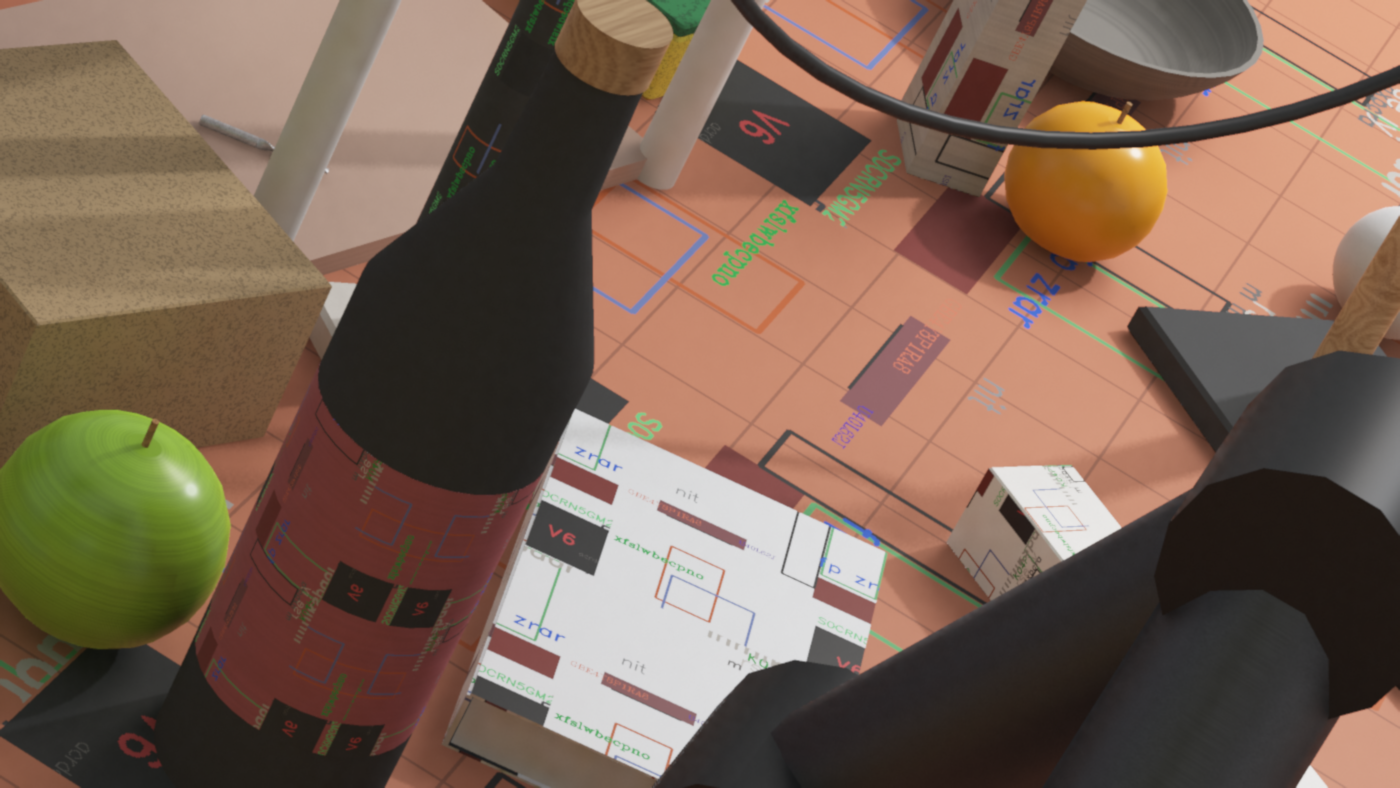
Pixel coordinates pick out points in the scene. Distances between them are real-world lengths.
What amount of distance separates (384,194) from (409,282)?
40.7 centimetres

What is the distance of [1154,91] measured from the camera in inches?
80.86

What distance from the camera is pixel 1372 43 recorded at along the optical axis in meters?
2.252

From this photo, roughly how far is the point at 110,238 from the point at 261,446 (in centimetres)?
10.7

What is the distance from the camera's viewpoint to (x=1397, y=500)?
4.059 ft

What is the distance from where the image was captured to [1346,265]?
198.8cm

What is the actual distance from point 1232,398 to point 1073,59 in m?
0.225

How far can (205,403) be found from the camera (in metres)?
1.573

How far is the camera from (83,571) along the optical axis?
143.4cm

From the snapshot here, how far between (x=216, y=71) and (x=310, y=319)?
22.1cm

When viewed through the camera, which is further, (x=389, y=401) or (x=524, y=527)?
(x=524, y=527)

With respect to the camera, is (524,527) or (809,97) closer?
(524,527)

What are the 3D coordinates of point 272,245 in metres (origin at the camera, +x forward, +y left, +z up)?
(1.576, 0.148, 0.051)

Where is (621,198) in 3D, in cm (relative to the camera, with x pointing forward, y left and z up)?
(183.9, 3.2, 7.9)

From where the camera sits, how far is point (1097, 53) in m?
2.031

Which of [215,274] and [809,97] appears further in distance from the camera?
[809,97]

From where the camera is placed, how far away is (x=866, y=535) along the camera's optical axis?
1.719 meters

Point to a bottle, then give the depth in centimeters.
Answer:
(414, 449), 135.4 centimeters
